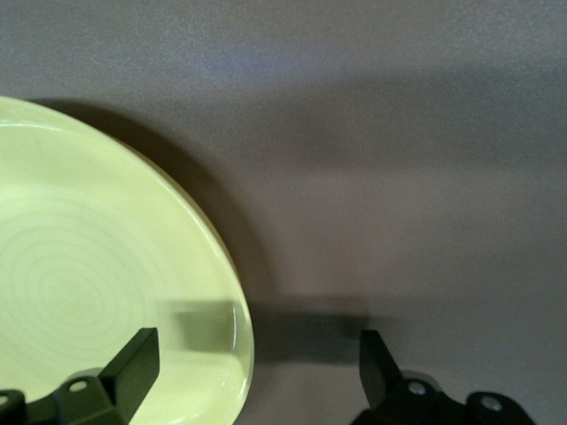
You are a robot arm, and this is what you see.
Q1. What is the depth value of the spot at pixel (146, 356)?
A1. Approximately 0.135 m.

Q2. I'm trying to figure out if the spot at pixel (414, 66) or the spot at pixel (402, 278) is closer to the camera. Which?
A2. The spot at pixel (414, 66), I think.

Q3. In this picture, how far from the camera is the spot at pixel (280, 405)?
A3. I'd say 0.164 m.

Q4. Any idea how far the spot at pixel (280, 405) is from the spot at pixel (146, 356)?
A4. roughly 0.070 m

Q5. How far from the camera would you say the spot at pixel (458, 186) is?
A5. I'd say 0.120 m.

